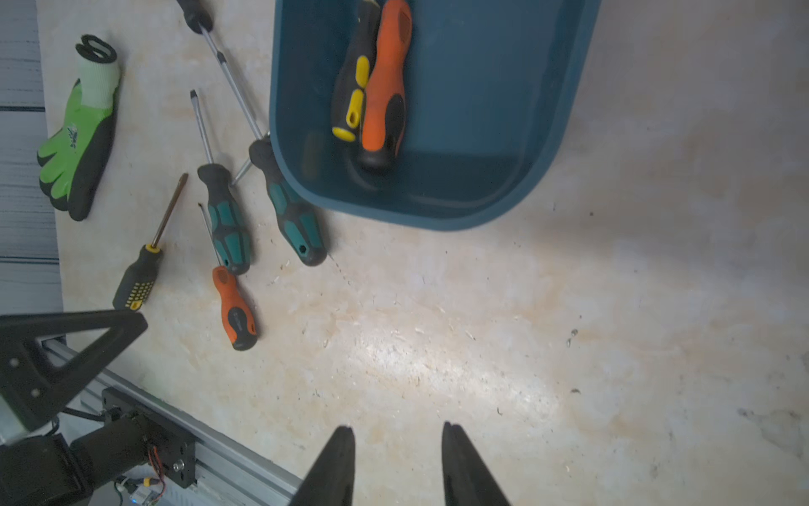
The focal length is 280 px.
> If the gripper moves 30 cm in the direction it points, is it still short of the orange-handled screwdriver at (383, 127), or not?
nope
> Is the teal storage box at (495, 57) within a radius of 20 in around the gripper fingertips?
yep
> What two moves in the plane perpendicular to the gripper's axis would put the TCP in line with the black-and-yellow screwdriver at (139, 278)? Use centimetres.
30.9 cm to the left, then 7.0 cm down
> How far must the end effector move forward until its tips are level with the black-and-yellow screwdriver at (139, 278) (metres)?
0.229 m
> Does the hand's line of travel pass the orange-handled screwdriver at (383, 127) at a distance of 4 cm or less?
nope
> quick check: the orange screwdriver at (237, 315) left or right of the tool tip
left
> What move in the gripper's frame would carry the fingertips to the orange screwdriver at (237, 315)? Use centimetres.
15.8 cm to the left, then 7.2 cm down, then 16.3 cm forward
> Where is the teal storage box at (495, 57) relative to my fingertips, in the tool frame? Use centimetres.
5.9 cm to the right, then 11.9 cm up, then 15.3 cm forward
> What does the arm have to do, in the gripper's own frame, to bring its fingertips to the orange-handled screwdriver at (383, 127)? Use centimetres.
1.2 cm to the left, then 8.2 cm up, then 14.0 cm forward
